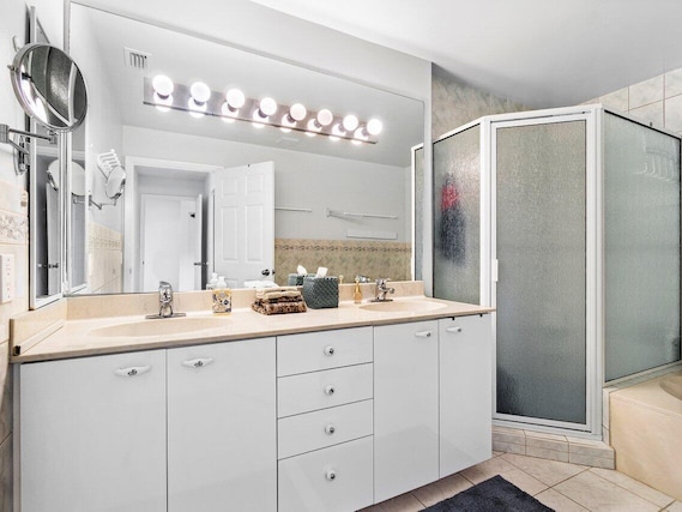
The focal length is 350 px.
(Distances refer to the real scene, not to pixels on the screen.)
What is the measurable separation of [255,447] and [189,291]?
0.78m

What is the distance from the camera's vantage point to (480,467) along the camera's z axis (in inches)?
72.2

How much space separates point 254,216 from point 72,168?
768mm

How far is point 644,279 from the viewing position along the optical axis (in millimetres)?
2191

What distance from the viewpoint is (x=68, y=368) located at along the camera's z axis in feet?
3.21

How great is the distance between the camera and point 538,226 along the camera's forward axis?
1.99 m

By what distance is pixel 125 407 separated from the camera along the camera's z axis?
1031 mm

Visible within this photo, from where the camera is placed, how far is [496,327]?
6.83 feet

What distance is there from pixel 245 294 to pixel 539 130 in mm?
1862

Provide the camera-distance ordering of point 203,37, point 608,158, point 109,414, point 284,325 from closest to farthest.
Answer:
point 109,414 → point 284,325 → point 203,37 → point 608,158

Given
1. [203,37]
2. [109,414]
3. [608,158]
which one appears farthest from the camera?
[608,158]

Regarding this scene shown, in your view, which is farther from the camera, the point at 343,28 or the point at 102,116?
the point at 343,28

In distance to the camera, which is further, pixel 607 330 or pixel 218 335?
pixel 607 330

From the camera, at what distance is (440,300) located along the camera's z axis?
2.11 metres

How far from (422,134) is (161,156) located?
63.7 inches

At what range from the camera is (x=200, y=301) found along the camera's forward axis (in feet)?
5.40

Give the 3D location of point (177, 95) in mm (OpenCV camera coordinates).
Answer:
(-771, -759, 1645)

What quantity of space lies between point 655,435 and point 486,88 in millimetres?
2403

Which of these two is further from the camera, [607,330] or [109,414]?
[607,330]

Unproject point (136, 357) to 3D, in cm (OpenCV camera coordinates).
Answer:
(-62, 31, 105)

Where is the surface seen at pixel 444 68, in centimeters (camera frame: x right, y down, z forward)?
(71, -129, 241)

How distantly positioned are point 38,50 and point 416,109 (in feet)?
6.40

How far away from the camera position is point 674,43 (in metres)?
2.11
